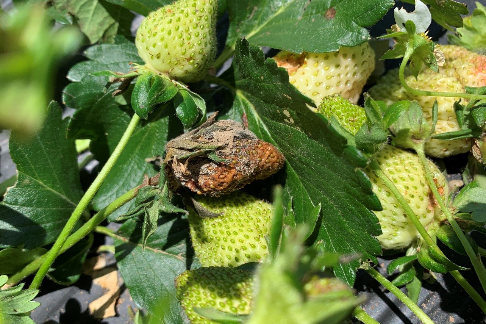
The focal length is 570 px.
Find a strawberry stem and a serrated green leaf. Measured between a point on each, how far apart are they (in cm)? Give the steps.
Strawberry stem: at (84, 203), depth ≈ 16.8 cm
Serrated green leaf: at (307, 158), depth ≈ 16.8 cm
Gap in the image plane ≈ 6.7 cm
Depth gap = 16.8 − 16.8 = 0.0 cm
Total distance = √(gap in the image plane² + depth gap²) = √(6.7² + 0.0²) = 6.7 cm
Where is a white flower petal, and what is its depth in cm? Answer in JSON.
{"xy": [414, 16], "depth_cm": 17.0}
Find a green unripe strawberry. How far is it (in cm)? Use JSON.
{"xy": [411, 194], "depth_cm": 17.1}
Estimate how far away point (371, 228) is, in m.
0.162
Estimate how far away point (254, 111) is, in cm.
18.6
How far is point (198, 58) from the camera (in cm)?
17.1
